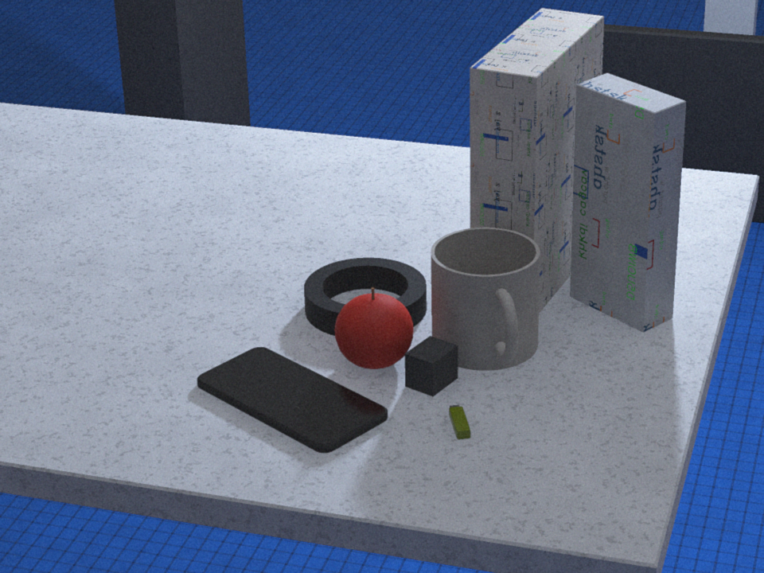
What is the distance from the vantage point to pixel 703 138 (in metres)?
3.567

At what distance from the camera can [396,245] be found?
1.645 meters

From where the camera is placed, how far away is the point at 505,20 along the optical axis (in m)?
4.779

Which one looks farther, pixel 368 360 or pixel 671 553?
pixel 671 553

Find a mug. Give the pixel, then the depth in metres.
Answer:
(486, 302), 1.406 metres

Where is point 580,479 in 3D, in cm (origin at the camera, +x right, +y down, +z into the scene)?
(14.8, 14.4, 129.3)

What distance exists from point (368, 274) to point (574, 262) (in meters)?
0.186

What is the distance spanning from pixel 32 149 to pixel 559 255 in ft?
2.106

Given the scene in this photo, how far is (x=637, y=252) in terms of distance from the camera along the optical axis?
145.8 centimetres

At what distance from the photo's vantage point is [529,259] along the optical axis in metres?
1.458

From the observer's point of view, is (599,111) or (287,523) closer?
(287,523)

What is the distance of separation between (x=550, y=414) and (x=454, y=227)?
13.69 inches

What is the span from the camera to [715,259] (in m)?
1.603

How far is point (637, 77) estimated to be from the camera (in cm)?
354.8

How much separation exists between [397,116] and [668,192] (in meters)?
2.772

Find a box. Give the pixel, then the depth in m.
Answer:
(532, 133), 1.426 m

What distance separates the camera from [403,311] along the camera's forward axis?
1.425m

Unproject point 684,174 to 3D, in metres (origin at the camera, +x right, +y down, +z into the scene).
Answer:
(0.309, -0.114, 1.772)

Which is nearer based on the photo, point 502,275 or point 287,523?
point 287,523
